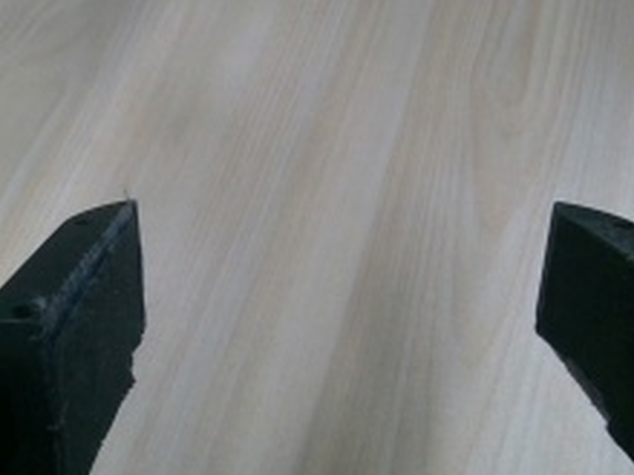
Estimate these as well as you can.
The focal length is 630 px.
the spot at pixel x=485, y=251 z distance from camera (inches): 7.8
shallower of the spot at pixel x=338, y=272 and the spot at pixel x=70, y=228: spot at pixel x=70, y=228
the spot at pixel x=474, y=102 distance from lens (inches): 8.8
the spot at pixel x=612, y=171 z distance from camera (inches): 8.3
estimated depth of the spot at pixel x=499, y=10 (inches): 9.5
